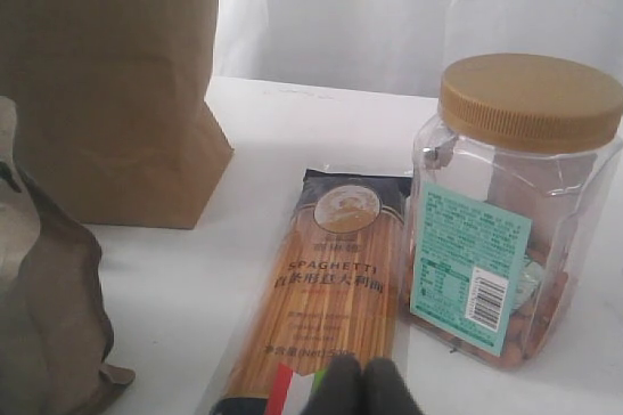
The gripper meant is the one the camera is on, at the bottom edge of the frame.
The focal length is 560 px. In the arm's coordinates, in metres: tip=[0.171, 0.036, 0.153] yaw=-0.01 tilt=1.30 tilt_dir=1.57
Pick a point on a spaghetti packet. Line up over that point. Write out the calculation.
Spaghetti packet: pixel (313, 331)
Going straight down, the gripper lands: below the image
Offset right in the image ≈ -0.031 m
Offset up in the image ≈ 0.160 m
Image right, in the arm's axes = (cos(yaw), sin(yaw)) = (cos(-0.01), sin(-0.01)) = (1.000, -0.010)
Image up, in the arm's axes = (-sin(yaw), cos(yaw)) = (0.010, 1.000)
Move = offset right * image right + offset up * image up = -0.031 * (1.000, -0.010) + 0.160 * (0.010, 1.000) = (-0.029, 0.160) m
Target = tip + move = (0.171, 0.036) + (-0.029, 0.160) = (0.142, 0.196) m
Length of the move = sqrt((-0.029)^2 + 0.160^2) = 0.163 m
Lined up already (within 0.02 m)? 0.163 >= 0.02, so no
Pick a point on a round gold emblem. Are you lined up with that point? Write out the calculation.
Round gold emblem: pixel (346, 209)
Going straight down, the gripper lands: below the image
Offset right in the image ≈ -0.014 m
Offset up in the image ≈ 0.290 m
Image right, in the arm's axes = (cos(yaw), sin(yaw)) = (cos(-0.01), sin(-0.01)) = (1.000, -0.010)
Image up, in the arm's axes = (-sin(yaw), cos(yaw)) = (0.010, 1.000)
Move = offset right * image right + offset up * image up = -0.014 * (1.000, -0.010) + 0.290 * (0.010, 1.000) = (-0.011, 0.290) m
Target = tip + move = (0.171, 0.036) + (-0.011, 0.290) = (0.160, 0.326) m
Length of the move = sqrt((-0.011)^2 + 0.290^2) = 0.290 m
Lined up (within 0.02 m)? 0.290 >= 0.02, so no
